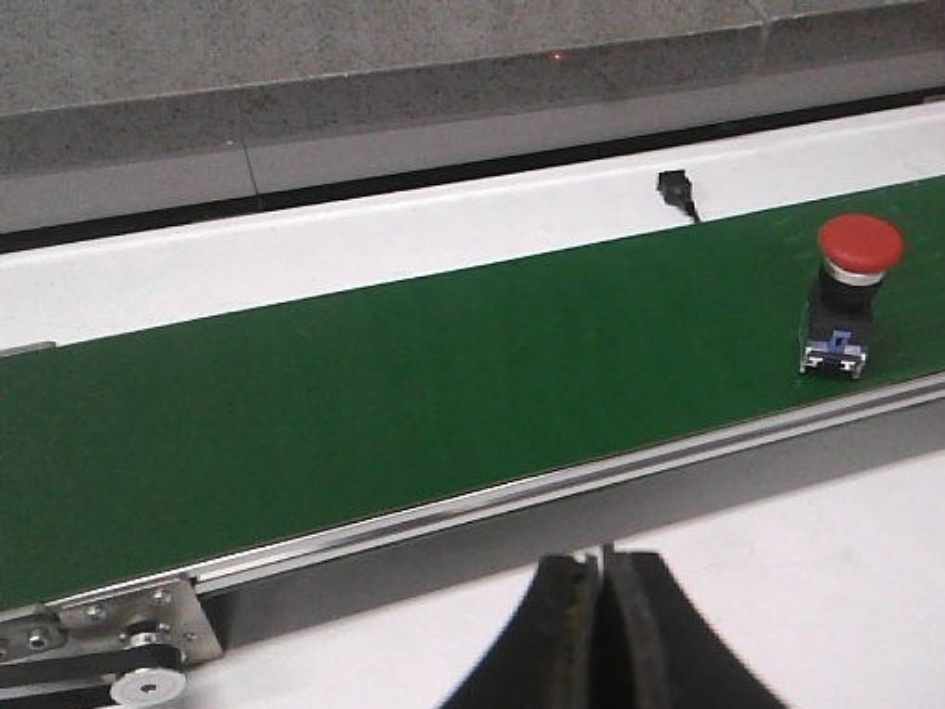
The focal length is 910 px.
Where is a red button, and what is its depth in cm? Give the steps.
Location: (860, 242)
Endpoints: (819, 244), (905, 244)
Span in the image = 905 − 819 = 86 px
Real span ≈ 3.8 cm
Depth = focal length × real span / span in the image = 910 × 3.8 / 86 = 40.2 cm
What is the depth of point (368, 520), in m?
0.388
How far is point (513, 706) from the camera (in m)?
0.080
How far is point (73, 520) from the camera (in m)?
0.384
